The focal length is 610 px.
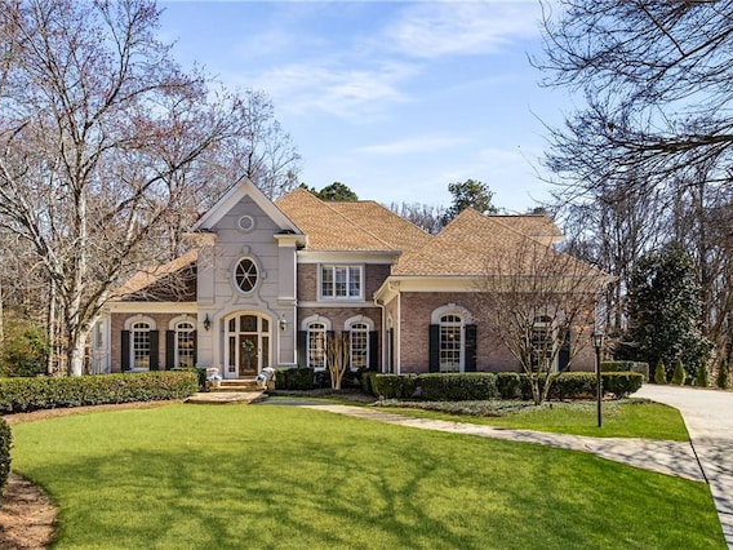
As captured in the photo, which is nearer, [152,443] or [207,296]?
[152,443]

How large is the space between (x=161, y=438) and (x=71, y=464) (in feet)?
7.54

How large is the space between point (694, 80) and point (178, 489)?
26.8 ft

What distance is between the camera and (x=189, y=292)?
81.6 ft

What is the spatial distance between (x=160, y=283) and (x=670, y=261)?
23.1 metres

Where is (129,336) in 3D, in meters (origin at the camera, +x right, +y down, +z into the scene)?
(-9.52, 2.46, 24.22)

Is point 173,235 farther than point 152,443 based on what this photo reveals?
Yes

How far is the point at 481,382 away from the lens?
18.3 meters

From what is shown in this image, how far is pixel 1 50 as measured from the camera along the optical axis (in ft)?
54.2

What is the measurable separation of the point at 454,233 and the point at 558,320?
6.16m

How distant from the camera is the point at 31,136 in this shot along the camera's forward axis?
18018mm

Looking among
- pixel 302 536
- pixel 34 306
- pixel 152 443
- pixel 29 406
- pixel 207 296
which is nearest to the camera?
pixel 302 536

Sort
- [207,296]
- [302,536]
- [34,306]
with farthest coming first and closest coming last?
[34,306] → [207,296] → [302,536]

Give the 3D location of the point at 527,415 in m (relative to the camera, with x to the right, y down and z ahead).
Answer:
(4.10, 3.58, 15.56)

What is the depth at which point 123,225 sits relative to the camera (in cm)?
1988

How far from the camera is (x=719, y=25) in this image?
6783mm

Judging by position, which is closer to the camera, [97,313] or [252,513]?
[252,513]

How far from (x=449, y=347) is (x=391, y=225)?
988 cm

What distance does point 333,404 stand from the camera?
18.0 meters

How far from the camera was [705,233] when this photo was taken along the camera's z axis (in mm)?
8930

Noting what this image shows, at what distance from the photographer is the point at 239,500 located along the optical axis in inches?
301

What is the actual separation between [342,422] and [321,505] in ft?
20.2

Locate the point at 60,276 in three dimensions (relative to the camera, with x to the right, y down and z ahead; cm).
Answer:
(-915, 6, 1794)
